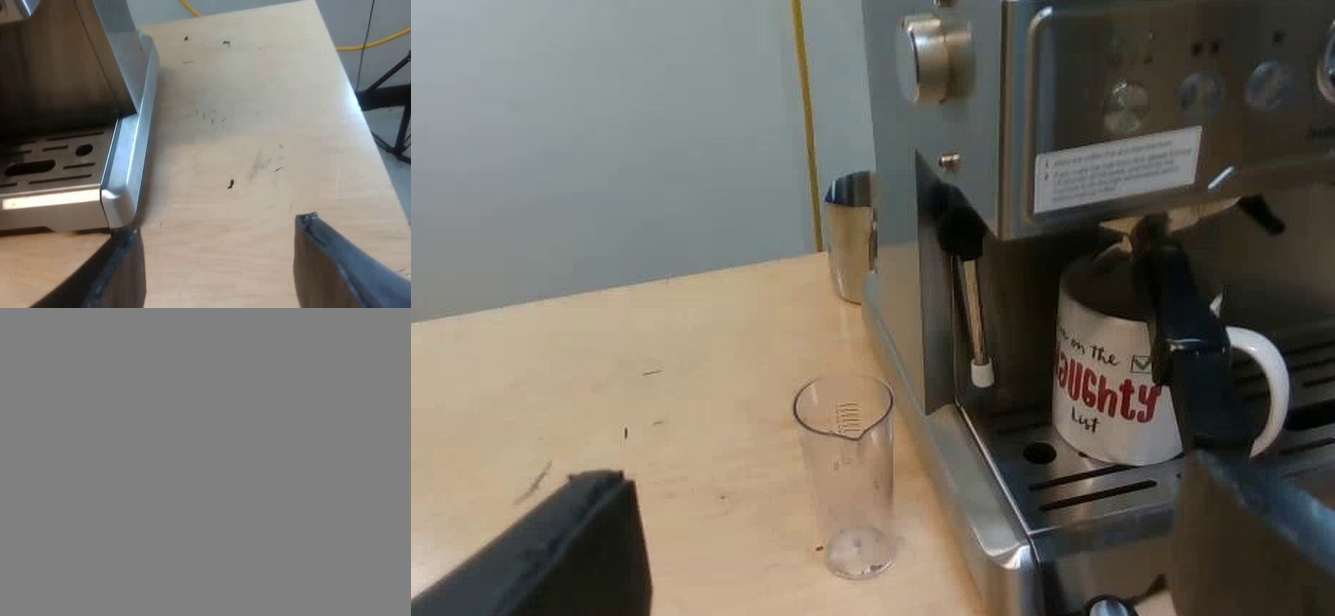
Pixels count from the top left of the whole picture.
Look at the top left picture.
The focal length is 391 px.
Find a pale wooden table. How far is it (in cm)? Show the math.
Location: (257, 128)
Endpoints: (149, 161), (375, 150)
Size in the image = √((375 − 149)² + (161 − 150)²) = 226 px
True size ≈ 25.9 cm
Depth = focal length × true size / size in the image = 391 × 25.9 / 226 = 44.8 cm
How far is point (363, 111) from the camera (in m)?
1.617
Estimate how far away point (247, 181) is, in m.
0.431
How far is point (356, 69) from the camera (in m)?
1.332
